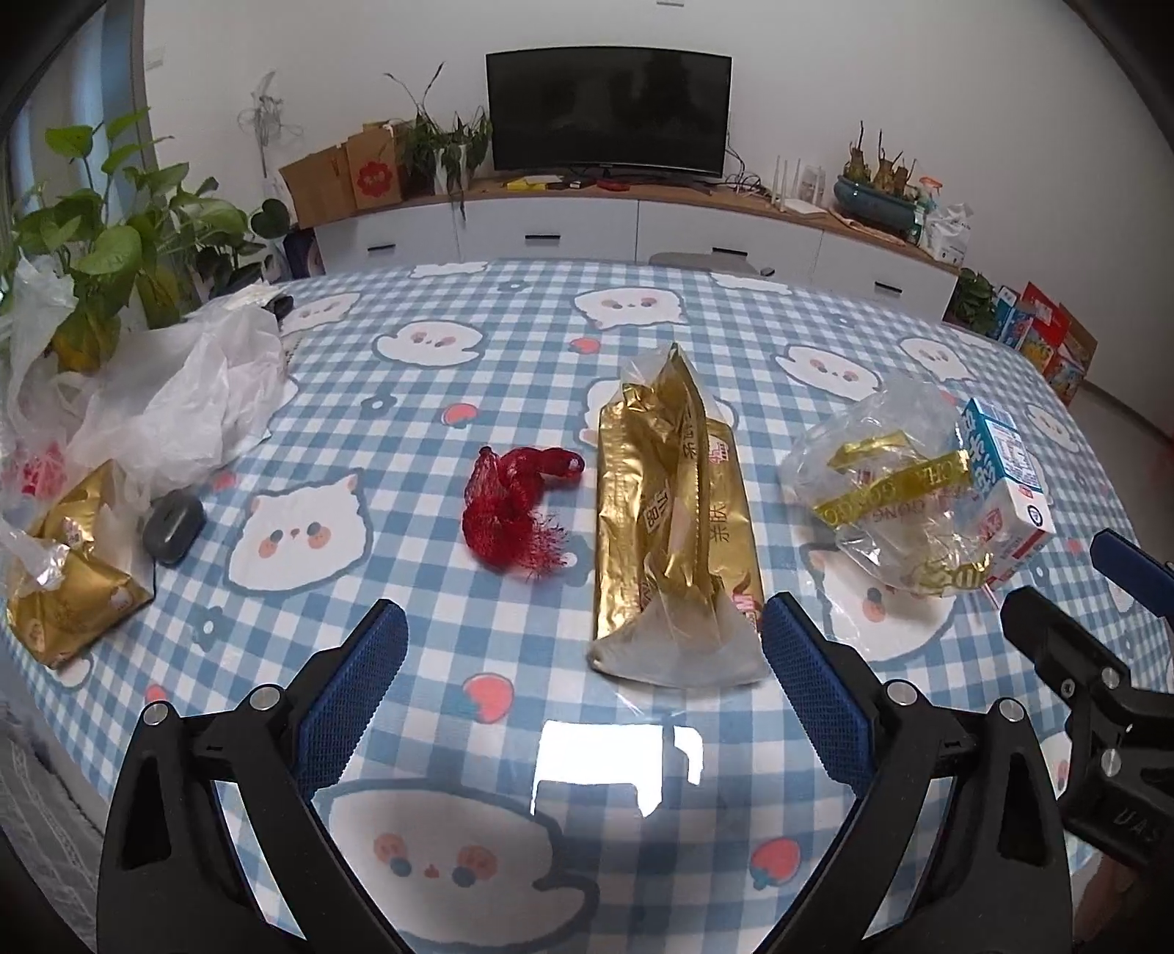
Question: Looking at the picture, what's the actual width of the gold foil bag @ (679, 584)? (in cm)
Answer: I'd say 7.9 cm.

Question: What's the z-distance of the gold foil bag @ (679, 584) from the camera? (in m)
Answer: 0.132 m or so.

